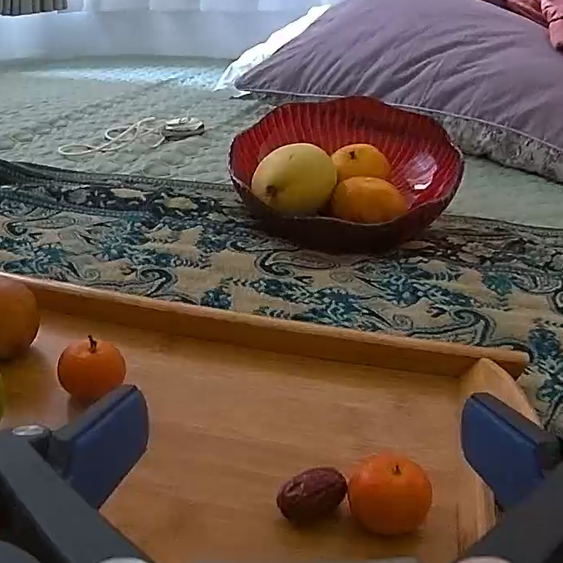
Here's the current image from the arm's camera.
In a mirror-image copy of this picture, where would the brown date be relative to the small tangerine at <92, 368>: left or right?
left
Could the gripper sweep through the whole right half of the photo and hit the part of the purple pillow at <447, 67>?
yes
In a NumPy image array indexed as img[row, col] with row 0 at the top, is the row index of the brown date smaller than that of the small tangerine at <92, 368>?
no
